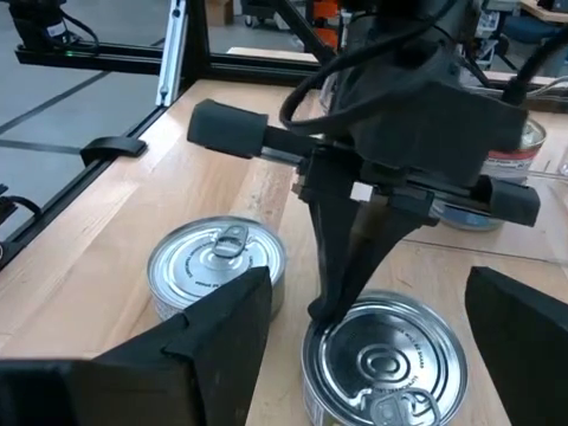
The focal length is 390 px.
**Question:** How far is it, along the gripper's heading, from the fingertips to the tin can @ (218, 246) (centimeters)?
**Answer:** ~13.3 cm

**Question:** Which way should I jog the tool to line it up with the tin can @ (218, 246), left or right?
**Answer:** left

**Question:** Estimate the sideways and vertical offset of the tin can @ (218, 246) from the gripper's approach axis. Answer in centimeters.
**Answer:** 8.3 cm to the left and 5.2 cm down

